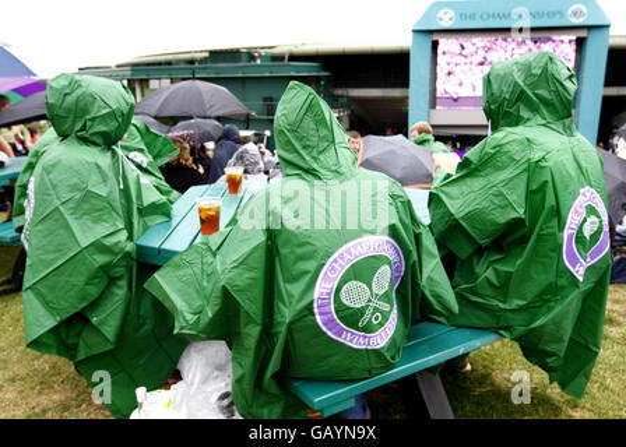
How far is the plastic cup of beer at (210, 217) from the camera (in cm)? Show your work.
Opposite edges: (209, 198), (209, 235)
Real size ≈ 19.1 cm
Size in pixels = 235 - 198 = 37 px
Focal length ≈ 470 px
Depth = focal length · real size / size in pixels = 470 · 19.1 / 37 = 242.6 cm
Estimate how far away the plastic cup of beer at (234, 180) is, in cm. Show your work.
Opposite edges: (233, 166), (233, 194)
Real size ≈ 19.7 cm
Size in pixels = 194 - 166 = 28 px
Depth = focal length · real size / size in pixels = 470 · 19.7 / 28 = 330.7 cm
